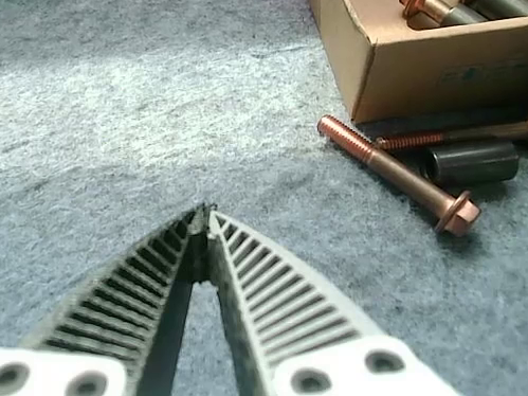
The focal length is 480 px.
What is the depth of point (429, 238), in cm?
18.9
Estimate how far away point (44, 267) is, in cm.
19.0
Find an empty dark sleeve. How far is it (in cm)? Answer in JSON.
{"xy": [473, 160], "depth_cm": 19.2}
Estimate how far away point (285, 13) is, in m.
0.266
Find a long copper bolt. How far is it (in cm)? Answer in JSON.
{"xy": [396, 174], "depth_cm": 19.5}
